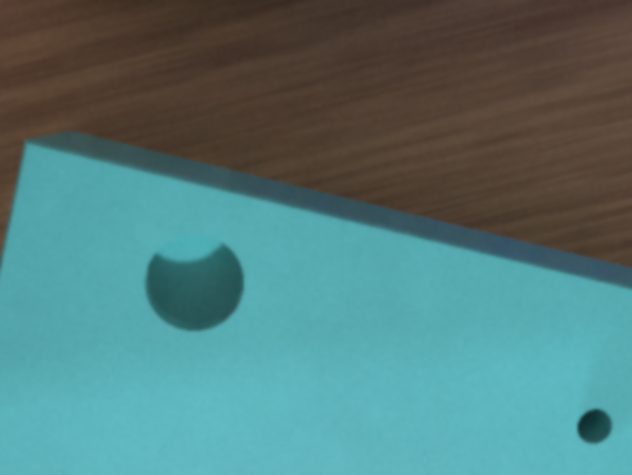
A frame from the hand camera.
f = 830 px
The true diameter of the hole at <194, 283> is 15 mm.
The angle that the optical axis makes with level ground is 78 deg.
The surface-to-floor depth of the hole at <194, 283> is 5 mm.
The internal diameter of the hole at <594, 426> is 6 mm.
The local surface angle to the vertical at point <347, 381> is 90 deg.
